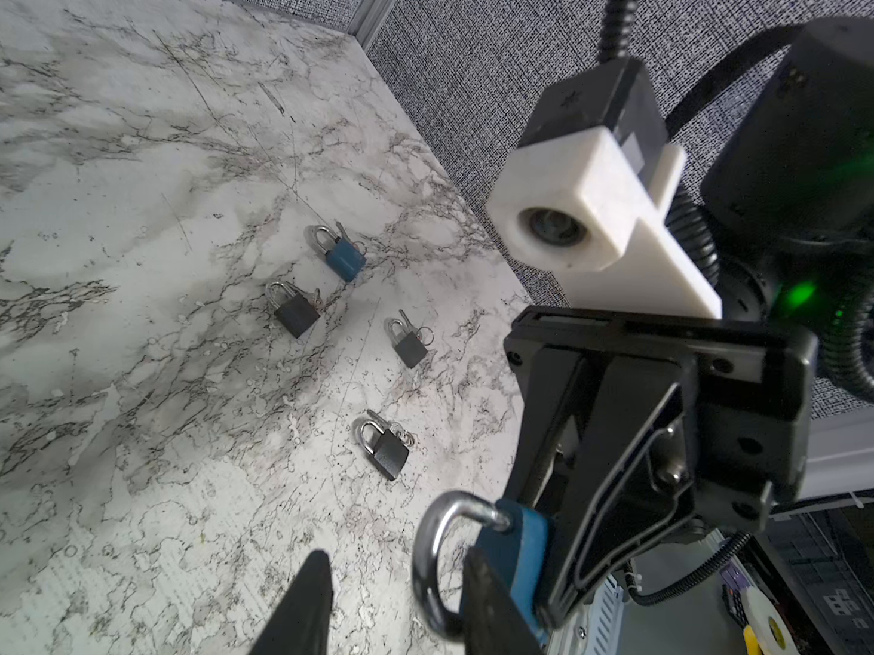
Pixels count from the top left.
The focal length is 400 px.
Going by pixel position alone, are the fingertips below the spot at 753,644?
No.
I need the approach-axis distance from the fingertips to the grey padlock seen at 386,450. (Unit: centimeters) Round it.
Approx. 21 cm.
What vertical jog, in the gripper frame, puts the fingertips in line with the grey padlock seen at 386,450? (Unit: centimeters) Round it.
You'd move 14 cm down.
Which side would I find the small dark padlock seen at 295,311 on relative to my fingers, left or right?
From what I can see, left.
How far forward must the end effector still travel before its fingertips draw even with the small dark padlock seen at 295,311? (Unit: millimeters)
Around 262 mm to go.
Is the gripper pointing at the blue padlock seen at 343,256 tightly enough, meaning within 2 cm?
no
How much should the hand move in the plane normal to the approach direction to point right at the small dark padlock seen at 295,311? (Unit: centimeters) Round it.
Go 8 cm left and 5 cm down.
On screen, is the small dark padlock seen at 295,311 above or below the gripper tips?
In the camera image, the small dark padlock seen at 295,311 is above the gripper tips.
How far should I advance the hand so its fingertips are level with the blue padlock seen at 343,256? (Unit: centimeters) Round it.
Still 34 cm.
